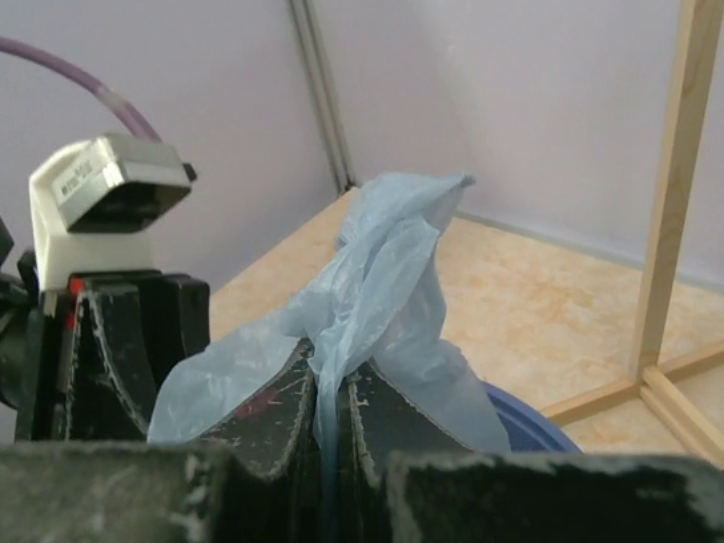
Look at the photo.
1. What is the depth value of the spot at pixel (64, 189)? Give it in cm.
The spot at pixel (64, 189) sits about 23.2 cm away.
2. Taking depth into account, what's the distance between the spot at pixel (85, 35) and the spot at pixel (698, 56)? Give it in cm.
I'd say 64.6 cm.
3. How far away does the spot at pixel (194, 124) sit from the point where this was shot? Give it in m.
Depth: 0.824 m.
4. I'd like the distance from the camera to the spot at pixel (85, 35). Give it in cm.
Depth: 67.5 cm.
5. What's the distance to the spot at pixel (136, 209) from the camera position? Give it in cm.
Roughly 24.3 cm from the viewpoint.
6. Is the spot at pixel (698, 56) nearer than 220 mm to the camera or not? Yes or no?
no
